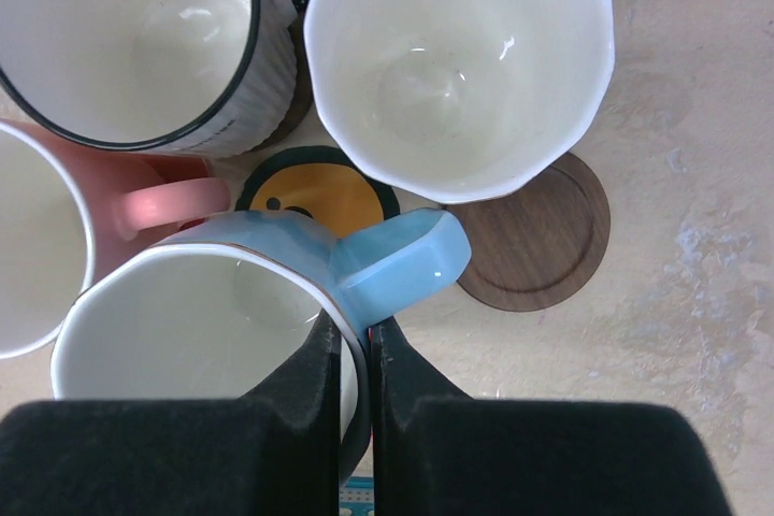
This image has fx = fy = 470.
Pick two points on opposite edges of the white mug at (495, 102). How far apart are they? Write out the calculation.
True size ≈ 7.7 cm
Edge pixels: (315, 102), (600, 102)
Apparent size = 600 − 315 = 285 px
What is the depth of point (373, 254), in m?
0.13
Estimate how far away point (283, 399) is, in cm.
7.7
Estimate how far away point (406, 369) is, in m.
0.09
